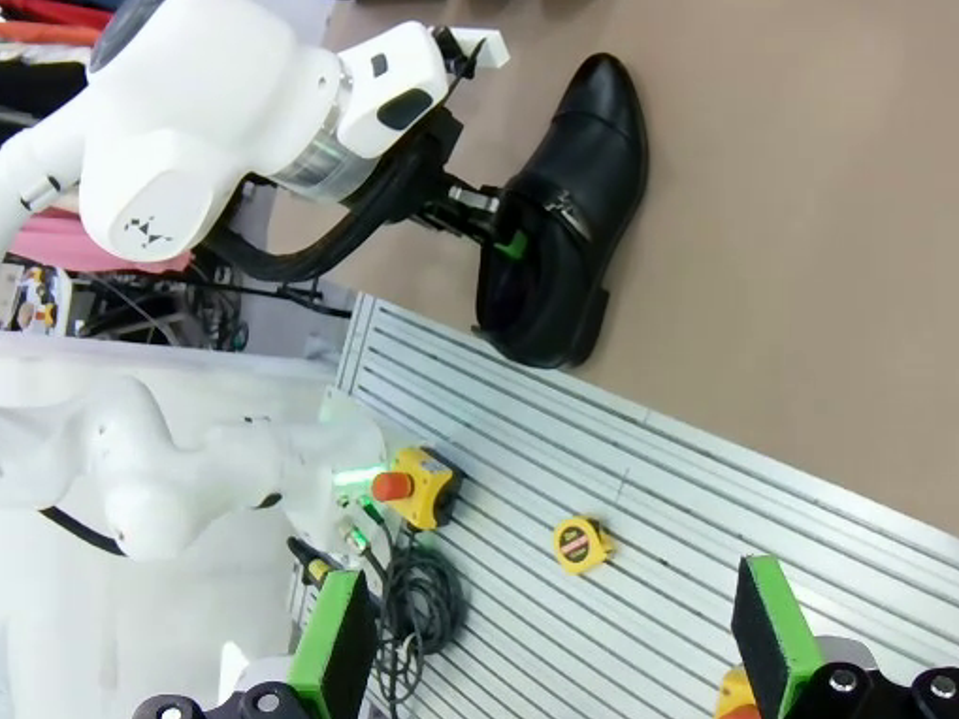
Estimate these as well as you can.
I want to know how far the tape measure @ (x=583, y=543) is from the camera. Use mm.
712 mm, roughly.
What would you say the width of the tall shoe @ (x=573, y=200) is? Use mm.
Best guess: 103 mm.
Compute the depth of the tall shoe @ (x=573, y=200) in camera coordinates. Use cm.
The depth is 50.4 cm.
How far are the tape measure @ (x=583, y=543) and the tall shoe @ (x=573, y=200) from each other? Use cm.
Roughly 37.2 cm.
